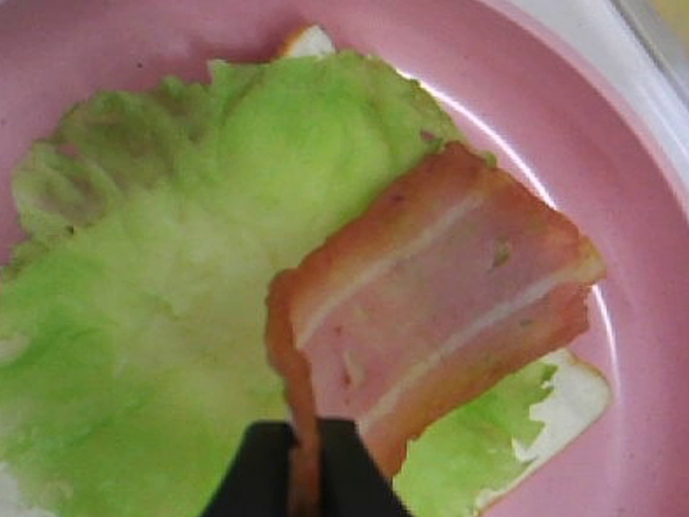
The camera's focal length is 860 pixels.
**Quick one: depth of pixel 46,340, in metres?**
About 0.165 metres.

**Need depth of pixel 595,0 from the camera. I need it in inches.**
About 9.2 inches.

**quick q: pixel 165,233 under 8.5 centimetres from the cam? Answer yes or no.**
No.

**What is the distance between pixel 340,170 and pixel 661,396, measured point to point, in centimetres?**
About 9.9 centimetres.

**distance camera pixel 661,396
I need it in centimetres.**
About 21.6 centimetres.

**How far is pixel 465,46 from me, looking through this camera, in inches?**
About 7.9 inches.

